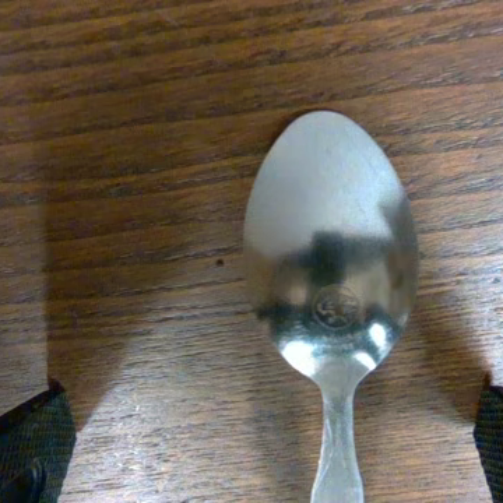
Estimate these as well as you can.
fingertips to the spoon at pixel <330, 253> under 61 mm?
Yes.
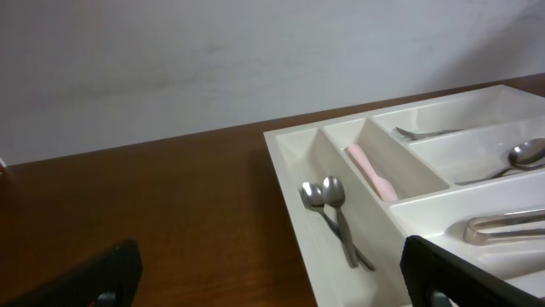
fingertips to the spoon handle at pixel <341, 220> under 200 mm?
No.
